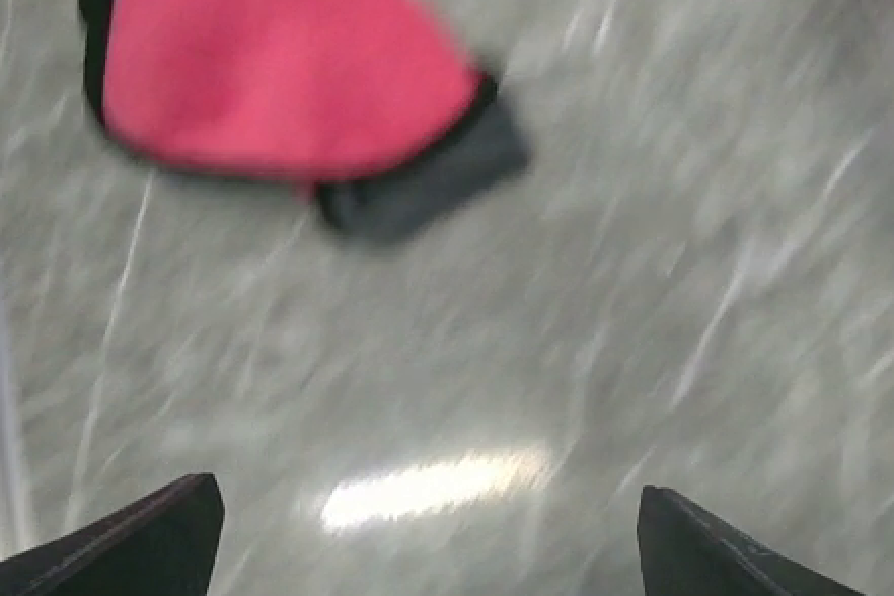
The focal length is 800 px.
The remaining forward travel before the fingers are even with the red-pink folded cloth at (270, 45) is 280 millimeters.
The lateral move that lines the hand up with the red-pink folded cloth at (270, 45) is 86 millimeters to the left.
